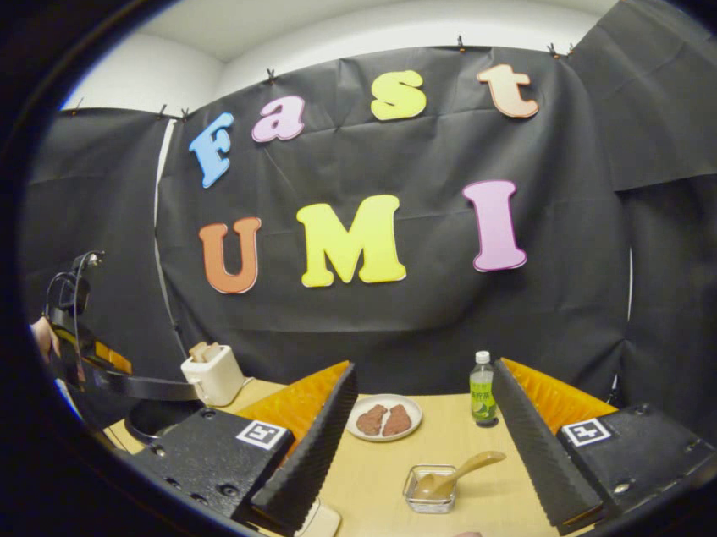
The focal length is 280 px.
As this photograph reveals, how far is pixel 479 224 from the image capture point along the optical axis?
732 millimetres

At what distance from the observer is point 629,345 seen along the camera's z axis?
0.511m

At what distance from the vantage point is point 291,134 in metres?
0.883

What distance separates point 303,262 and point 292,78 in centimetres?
89.8

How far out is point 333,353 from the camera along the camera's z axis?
896mm

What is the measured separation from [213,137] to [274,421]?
4.008 ft

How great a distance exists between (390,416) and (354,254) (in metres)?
0.559

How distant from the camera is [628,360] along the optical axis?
0.501 m

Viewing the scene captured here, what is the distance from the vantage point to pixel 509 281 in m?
0.709

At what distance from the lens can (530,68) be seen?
1.973 ft

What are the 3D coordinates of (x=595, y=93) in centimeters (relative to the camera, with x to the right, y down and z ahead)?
(79.7, -74.2, 47.0)

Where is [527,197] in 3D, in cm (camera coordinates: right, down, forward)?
(49.9, -24.6, 66.9)

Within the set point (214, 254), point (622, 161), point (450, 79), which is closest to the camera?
point (622, 161)

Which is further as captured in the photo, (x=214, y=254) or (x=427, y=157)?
(x=214, y=254)

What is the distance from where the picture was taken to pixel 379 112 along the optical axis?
0.808 metres

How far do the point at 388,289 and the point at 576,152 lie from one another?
2.707 feet

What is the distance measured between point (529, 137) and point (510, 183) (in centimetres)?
21.2

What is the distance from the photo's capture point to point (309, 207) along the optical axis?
0.903 meters

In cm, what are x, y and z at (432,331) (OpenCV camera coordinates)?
(22.3, 22.2, 79.1)

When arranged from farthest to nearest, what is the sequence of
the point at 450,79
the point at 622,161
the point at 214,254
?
the point at 214,254 → the point at 450,79 → the point at 622,161

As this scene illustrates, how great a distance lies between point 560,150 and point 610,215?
0.985ft

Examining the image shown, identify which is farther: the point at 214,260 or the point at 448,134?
the point at 214,260

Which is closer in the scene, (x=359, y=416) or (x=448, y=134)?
(x=359, y=416)
